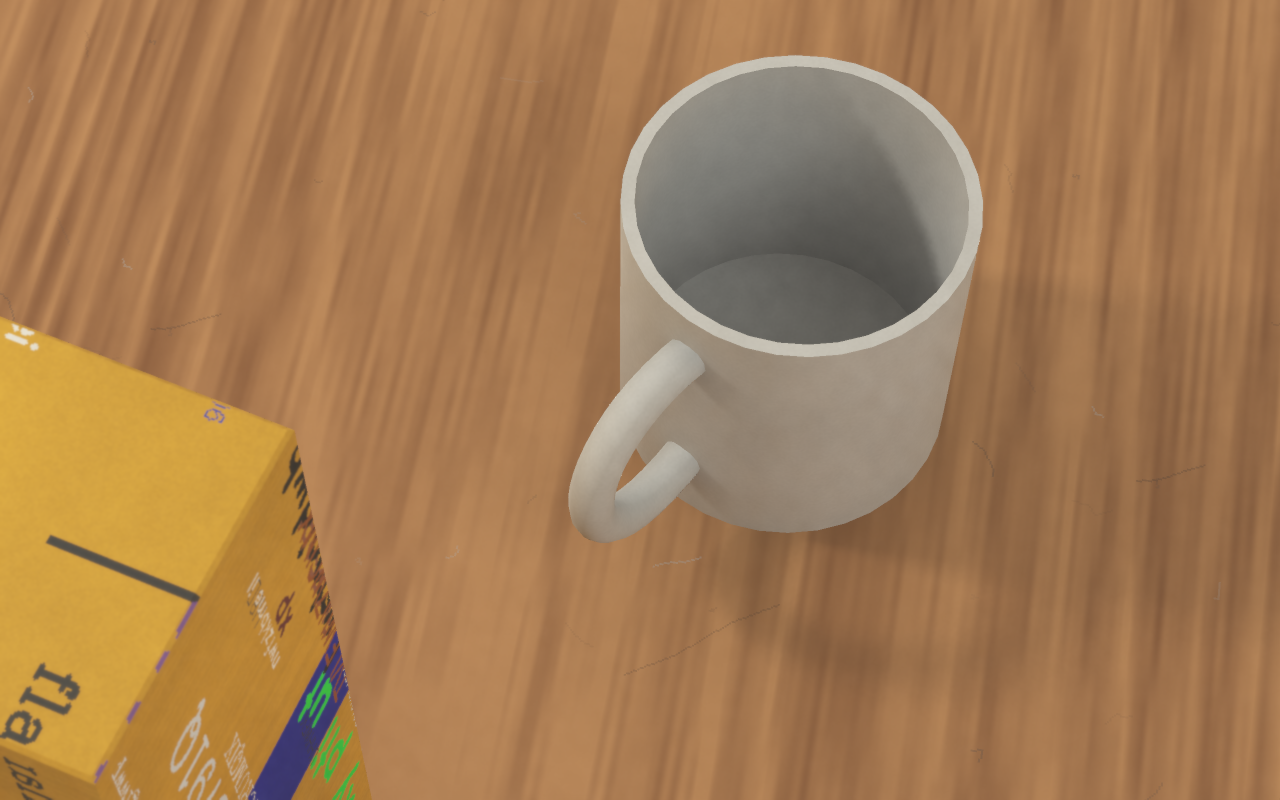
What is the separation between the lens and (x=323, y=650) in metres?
0.479

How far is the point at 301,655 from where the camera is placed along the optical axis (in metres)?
0.467

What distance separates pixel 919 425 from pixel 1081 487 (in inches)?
1.95

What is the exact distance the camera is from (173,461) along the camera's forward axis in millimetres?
415

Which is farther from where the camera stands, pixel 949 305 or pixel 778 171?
pixel 778 171

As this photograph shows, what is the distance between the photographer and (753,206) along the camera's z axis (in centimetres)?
64.9

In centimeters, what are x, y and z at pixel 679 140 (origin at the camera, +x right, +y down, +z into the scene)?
(0.9, -5.8, 60.8)

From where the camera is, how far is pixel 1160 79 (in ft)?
2.299

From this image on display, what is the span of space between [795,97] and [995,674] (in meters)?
0.138

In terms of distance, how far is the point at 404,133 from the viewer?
2.266 feet

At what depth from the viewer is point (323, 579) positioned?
1.519ft

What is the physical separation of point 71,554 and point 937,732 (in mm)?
258

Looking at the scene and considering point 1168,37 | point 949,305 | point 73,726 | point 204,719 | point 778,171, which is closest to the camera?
point 73,726

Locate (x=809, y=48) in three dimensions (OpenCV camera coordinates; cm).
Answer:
(4.4, -9.1, 70.5)

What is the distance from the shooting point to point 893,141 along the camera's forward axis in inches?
24.17

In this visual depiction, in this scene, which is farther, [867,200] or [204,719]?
[867,200]

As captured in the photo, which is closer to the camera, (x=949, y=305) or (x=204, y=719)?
(x=204, y=719)

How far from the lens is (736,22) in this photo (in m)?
0.709

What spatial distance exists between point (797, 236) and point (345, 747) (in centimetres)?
20.2

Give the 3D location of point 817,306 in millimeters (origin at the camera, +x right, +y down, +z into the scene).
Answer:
(43, -23, 661)

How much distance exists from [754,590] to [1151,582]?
92mm

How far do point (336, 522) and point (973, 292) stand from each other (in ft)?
0.542

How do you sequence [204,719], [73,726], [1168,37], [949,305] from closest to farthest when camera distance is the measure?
[73,726]
[204,719]
[949,305]
[1168,37]
